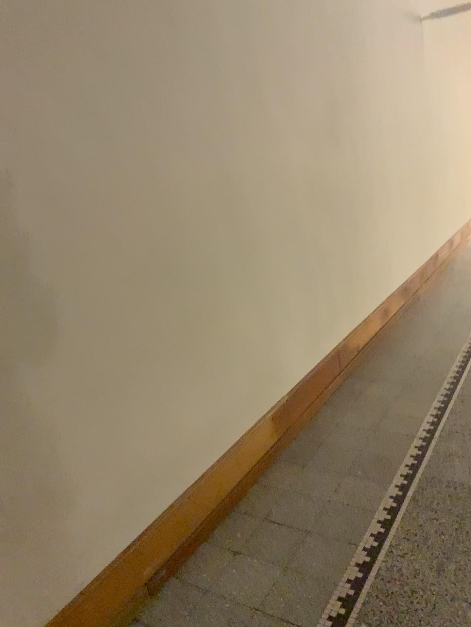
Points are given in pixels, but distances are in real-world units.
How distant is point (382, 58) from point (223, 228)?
2.64 meters

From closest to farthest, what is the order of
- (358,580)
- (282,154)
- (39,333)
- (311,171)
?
1. (39,333)
2. (358,580)
3. (282,154)
4. (311,171)

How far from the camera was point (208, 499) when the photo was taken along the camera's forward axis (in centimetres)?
212

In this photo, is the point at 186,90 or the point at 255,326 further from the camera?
the point at 255,326

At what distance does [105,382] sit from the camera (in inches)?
66.2

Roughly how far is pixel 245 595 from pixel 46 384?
989 mm

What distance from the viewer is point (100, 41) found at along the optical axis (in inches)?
63.7

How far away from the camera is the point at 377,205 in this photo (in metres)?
3.89

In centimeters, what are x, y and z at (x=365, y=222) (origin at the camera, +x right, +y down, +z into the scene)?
(93, -59, 368)

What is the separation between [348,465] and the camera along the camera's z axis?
240cm

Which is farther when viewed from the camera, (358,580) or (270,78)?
(270,78)

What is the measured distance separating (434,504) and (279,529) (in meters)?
0.62

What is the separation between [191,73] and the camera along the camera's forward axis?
202 centimetres

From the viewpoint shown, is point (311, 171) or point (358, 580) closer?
point (358, 580)

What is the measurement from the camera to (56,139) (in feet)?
4.92

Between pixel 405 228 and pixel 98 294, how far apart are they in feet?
11.4

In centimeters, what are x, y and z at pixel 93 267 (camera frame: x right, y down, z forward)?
(-44, -12, 163)

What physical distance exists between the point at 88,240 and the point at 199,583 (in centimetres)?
125

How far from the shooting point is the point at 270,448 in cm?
254

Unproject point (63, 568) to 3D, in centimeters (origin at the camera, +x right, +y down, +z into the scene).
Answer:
(-51, 78, 155)

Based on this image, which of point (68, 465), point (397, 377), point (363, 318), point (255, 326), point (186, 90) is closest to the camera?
point (68, 465)

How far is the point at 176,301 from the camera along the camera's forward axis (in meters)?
1.98

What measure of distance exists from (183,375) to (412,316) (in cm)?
278
